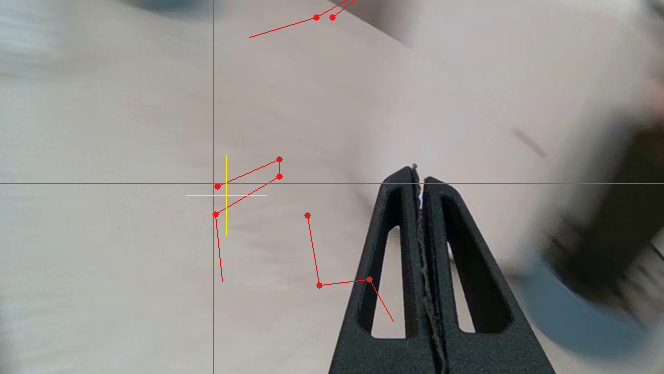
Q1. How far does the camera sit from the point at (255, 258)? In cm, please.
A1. 42.5 cm

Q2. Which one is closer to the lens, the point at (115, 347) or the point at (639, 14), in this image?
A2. the point at (639, 14)

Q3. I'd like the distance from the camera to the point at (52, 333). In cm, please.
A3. 34.3 cm

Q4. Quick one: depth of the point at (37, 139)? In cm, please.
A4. 52.3 cm

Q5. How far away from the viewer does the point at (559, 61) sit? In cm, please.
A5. 31.6 cm

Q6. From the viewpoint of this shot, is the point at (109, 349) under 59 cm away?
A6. yes

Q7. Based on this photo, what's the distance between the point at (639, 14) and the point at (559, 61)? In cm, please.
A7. 5.1 cm

